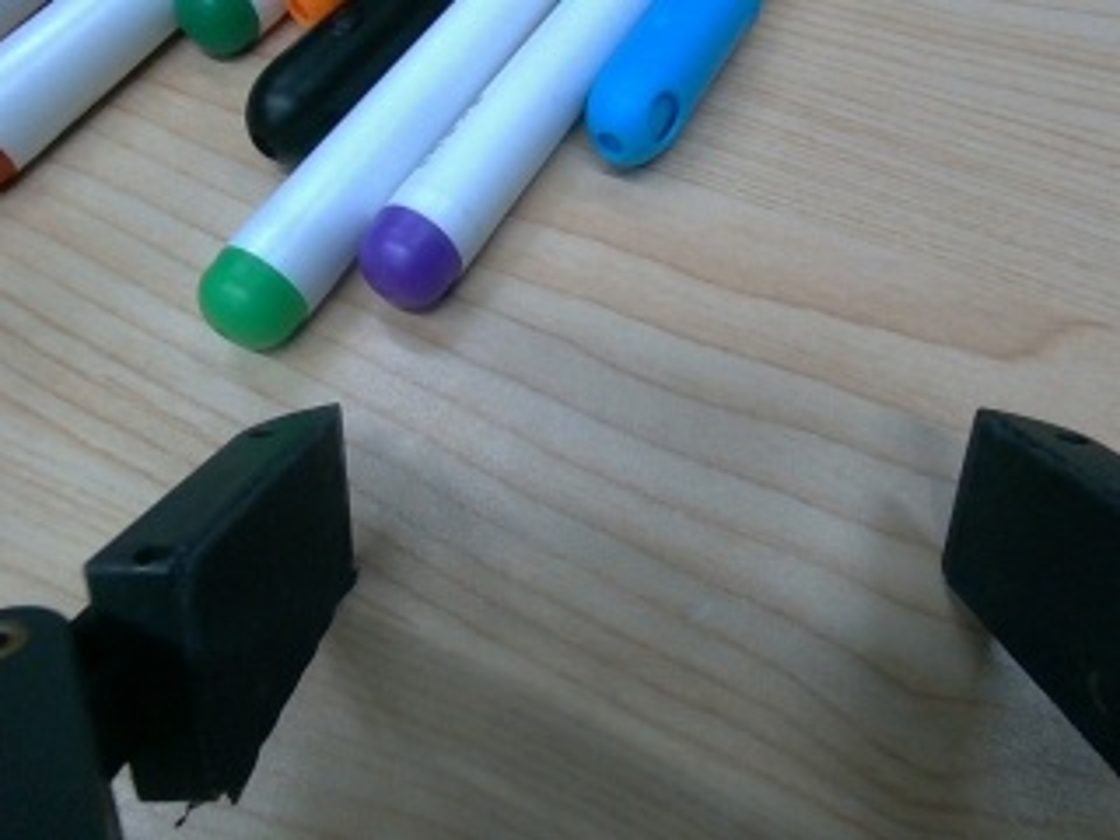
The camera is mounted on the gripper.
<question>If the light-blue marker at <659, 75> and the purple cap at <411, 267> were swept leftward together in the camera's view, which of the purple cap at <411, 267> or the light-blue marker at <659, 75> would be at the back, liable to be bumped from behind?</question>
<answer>the light-blue marker</answer>
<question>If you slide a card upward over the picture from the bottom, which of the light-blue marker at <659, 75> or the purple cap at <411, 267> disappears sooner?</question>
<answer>the purple cap</answer>
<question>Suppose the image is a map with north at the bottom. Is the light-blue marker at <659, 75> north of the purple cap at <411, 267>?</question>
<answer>no</answer>
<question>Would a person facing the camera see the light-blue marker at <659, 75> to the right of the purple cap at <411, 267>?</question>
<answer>no</answer>
